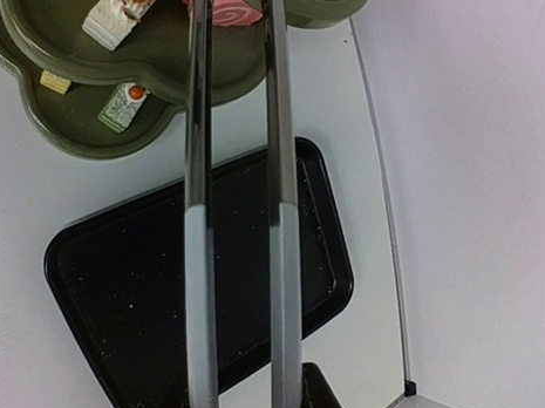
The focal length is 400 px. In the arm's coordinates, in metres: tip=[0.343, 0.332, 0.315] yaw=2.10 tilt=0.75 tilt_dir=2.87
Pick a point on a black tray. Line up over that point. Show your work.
Black tray: at (148, 290)
Going straight down, the gripper lands at: (67, 246)
Gap right in the image ≈ 0.082 m
Gap up in the image ≈ -0.050 m
Image right, in the arm's axes = (cos(yaw), sin(yaw)) = (cos(2.10), sin(2.10)) = (-0.505, 0.863)
Image up, in the arm's axes = (-sin(yaw), cos(yaw)) = (-0.863, -0.505)
Move = gap right × image right + gap up × image up = 0.082 × (-0.505, 0.863) + (-0.050) × (-0.863, -0.505) = (0.002, 0.096) m
Target = tip + move = (0.343, 0.332) + (0.002, 0.096) = (0.345, 0.428) m
Distance to move = √(0.002² + 0.096²) = 0.096 m
Lined up already (within 0.02 m)? 0.096 ≥ 0.02, so no
